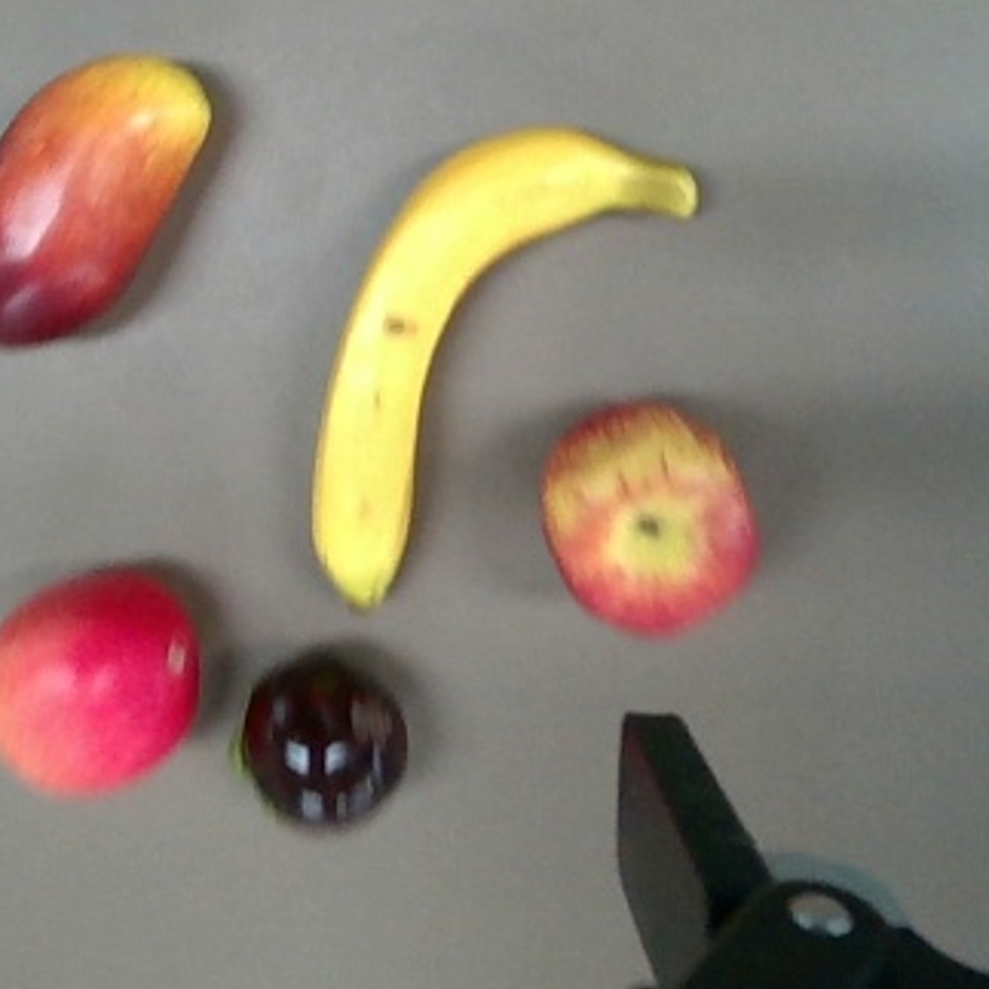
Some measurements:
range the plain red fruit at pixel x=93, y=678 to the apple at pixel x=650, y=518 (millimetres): 195
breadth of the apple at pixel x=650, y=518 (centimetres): 6.3
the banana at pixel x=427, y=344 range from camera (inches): 15.9
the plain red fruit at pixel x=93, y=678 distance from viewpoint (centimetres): 40.6
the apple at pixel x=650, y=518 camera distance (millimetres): 371
